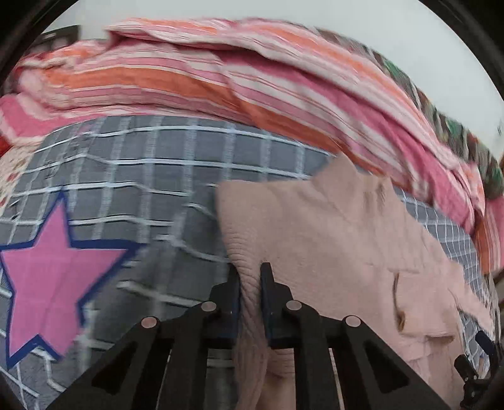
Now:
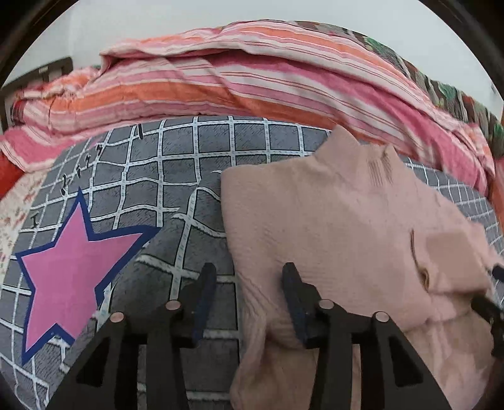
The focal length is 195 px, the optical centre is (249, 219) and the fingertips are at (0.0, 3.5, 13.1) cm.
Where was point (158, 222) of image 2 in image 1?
[142, 237]
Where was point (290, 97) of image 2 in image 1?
[296, 111]
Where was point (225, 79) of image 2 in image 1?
[231, 80]
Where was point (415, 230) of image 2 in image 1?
[398, 267]
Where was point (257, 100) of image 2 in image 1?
[261, 108]
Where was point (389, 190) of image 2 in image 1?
[378, 224]
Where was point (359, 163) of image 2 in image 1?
[355, 194]
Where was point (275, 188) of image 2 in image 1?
[270, 211]
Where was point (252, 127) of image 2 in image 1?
[254, 141]
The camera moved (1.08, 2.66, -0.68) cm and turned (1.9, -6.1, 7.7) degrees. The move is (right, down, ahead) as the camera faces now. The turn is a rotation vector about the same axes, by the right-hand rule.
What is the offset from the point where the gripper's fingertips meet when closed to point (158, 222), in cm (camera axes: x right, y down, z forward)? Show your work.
In image 1: (142, 237)
Lens distortion: too large to triangulate
Estimated depth ≈ 15.1 cm
Right of the camera ≈ -7.6 cm
Down from the camera ≈ 0.2 cm
From the fingertips = (right, down, depth) - fingertips = (-7.6, 0.2, 15.1) - (0.0, 3.5, 13.1) = (-7.6, -3.3, 2.0) cm
If I closed now, would that point be between the fingertips? no
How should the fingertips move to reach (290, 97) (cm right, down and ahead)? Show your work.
In image 1: (296, 111)
Lens distortion: too large to triangulate
Estimated depth ≈ 23.9 cm
Right of the camera ≈ 6.0 cm
Down from the camera ≈ -17.8 cm
From the fingertips = (right, down, depth) - fingertips = (6.0, -17.8, 23.9) - (0.0, 3.5, 13.1) = (6.0, -21.3, 10.8) cm
If I closed now, would that point be between the fingertips? no
